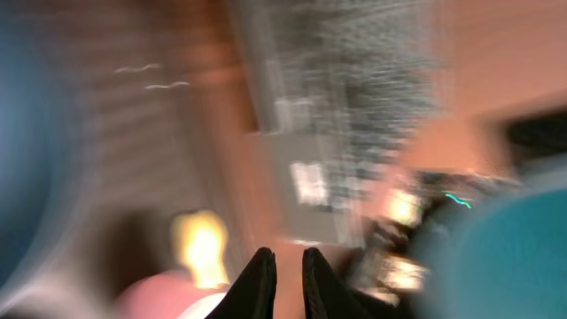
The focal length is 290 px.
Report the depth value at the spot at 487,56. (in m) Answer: The range from the camera to the spot at 487,56 is 0.642 meters.
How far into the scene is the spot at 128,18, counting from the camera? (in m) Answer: The distance between the lens and the spot at 128,18 is 0.216 meters.
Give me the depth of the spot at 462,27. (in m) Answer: The distance between the lens and the spot at 462,27 is 0.643 meters.
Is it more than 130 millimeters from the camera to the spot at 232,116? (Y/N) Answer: Y.
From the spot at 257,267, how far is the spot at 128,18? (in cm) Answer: The actual distance between the spot at 257,267 and the spot at 128,18 is close to 22.5 centimeters.
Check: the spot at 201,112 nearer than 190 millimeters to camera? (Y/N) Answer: N.
